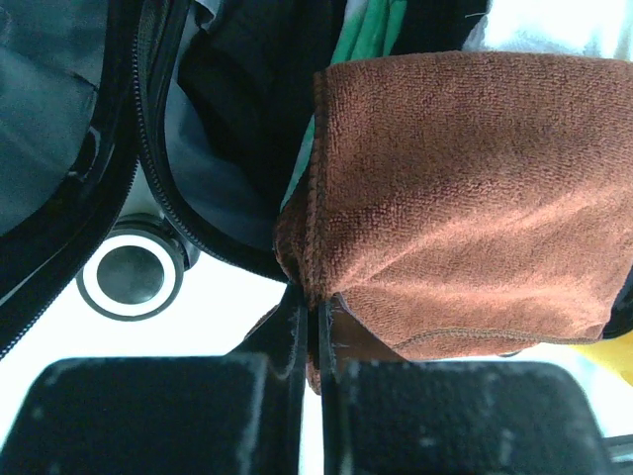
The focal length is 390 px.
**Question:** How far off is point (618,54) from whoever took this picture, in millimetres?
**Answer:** ~158 millimetres

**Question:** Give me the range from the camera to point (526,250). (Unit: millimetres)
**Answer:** ~162 millimetres

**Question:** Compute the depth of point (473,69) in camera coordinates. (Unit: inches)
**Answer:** ~5.4 inches

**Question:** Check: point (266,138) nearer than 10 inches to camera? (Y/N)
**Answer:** Y

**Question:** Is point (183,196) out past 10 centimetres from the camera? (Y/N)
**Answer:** Y

